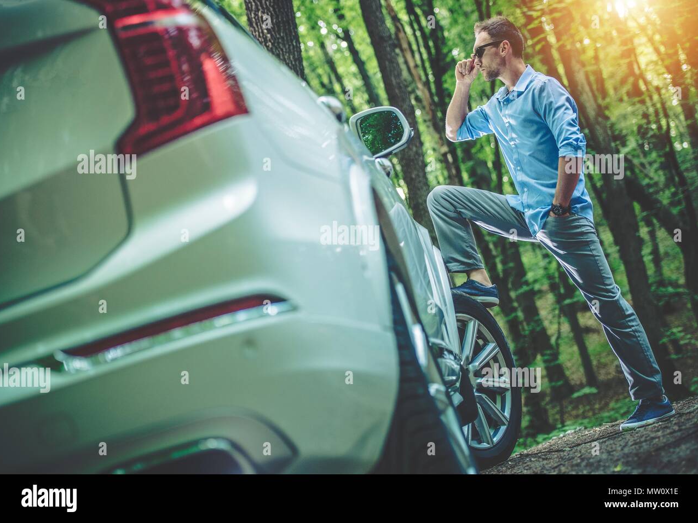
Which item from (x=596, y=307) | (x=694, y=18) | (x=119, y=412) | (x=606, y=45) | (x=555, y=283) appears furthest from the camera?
(x=555, y=283)

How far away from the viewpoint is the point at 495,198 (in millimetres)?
3727

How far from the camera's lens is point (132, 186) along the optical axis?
134 cm

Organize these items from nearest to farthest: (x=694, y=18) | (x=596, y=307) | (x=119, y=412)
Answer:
(x=119, y=412), (x=596, y=307), (x=694, y=18)

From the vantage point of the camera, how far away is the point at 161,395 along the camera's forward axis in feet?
4.19

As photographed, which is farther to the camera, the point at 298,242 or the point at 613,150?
the point at 613,150

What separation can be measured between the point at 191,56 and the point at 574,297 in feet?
39.7

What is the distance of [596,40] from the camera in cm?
824

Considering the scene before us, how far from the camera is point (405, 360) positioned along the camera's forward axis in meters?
1.56

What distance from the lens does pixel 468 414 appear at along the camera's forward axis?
2.62m

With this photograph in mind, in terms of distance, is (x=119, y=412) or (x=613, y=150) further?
(x=613, y=150)

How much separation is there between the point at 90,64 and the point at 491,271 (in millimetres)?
10298

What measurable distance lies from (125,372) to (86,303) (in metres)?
0.19

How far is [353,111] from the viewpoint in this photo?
17.4 meters

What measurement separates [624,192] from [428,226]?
3459 millimetres

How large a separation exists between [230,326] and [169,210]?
305 millimetres

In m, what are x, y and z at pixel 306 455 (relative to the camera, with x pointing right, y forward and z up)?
(-0.10, 1.33, -0.45)

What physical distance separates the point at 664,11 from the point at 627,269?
3270 millimetres

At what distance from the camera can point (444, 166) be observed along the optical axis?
8.94 metres

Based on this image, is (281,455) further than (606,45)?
No

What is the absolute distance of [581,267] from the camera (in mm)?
3354

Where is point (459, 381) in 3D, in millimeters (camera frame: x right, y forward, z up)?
(474, 2464, -515)

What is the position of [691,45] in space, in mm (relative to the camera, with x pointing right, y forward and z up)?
(4123, 6924, 2610)
